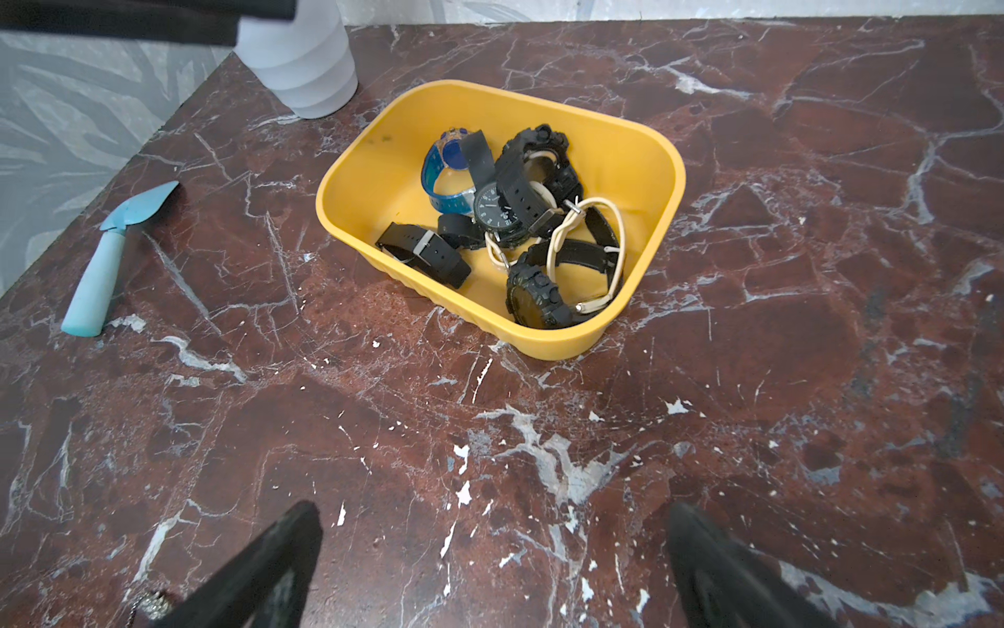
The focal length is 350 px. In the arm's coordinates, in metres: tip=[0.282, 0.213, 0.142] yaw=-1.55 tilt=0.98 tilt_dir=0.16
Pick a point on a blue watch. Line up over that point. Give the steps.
Blue watch: at (444, 155)
Going straight down, the gripper lands at: (537, 523)
Gap right in the picture ≈ -0.067 m
Gap up in the picture ≈ 0.276 m
Picture right, in the arm's axes = (cos(yaw), sin(yaw)) = (cos(-1.55), sin(-1.55)) = (0.021, -1.000)
Picture up, in the arm's axes = (-sin(yaw), cos(yaw)) = (1.000, 0.021)
Move = gap right × picture right + gap up × picture up = -0.067 × (0.021, -1.000) + 0.276 × (1.000, 0.021) = (0.275, 0.073) m
Goal = tip + move = (0.282, 0.213) + (0.275, 0.073) = (0.557, 0.286) m
Distance to move = √(0.275² + 0.073²) = 0.285 m
Lined up before the move (within 0.02 m)? 0.285 ≥ 0.02, so no
